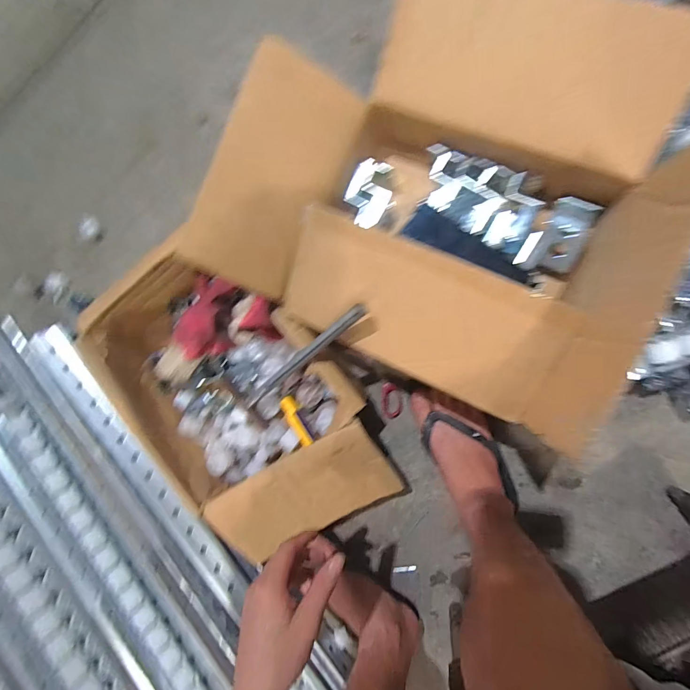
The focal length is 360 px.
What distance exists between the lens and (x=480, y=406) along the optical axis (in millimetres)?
407

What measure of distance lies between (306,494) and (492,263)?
1.320 ft

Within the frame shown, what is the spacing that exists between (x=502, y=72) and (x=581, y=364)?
33.6 centimetres

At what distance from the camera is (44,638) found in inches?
20.15

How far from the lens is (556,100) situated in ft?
1.301

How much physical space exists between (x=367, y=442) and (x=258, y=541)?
22.9cm

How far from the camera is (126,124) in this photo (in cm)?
64.5

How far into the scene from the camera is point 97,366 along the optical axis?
21.87 inches

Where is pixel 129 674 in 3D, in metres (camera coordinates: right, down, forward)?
(-0.323, 0.493, 0.545)

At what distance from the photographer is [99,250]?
68.4 centimetres

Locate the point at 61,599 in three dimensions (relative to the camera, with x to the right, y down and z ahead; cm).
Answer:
(-42.4, 38.1, 54.5)

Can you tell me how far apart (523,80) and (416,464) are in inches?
20.65

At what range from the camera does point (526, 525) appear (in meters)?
0.556

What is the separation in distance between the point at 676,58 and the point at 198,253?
0.507 meters

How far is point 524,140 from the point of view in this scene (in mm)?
419

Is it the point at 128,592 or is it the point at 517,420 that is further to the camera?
the point at 128,592

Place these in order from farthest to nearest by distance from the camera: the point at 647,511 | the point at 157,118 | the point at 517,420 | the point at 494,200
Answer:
the point at 157,118
the point at 647,511
the point at 494,200
the point at 517,420

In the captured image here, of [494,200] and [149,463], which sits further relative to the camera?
[149,463]

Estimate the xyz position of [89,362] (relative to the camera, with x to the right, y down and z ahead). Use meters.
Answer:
(-0.393, 0.027, 0.561)

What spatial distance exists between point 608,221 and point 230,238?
44.1 centimetres

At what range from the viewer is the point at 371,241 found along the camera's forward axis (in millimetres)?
398

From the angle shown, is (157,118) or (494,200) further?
(157,118)

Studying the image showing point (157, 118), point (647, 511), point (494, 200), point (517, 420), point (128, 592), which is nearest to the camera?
point (517, 420)
